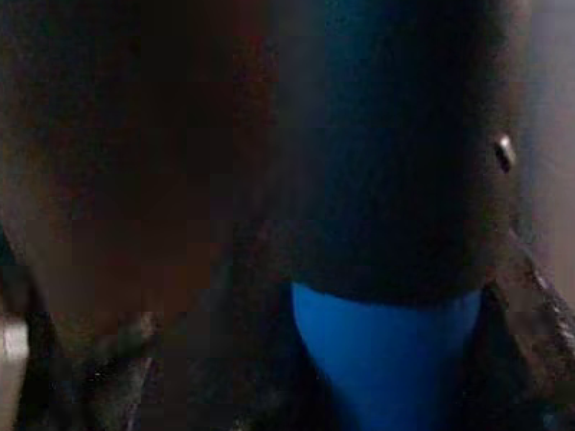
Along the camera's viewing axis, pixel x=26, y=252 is 22 inches out.
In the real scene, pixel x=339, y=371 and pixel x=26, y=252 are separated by 21 inches, point to point.
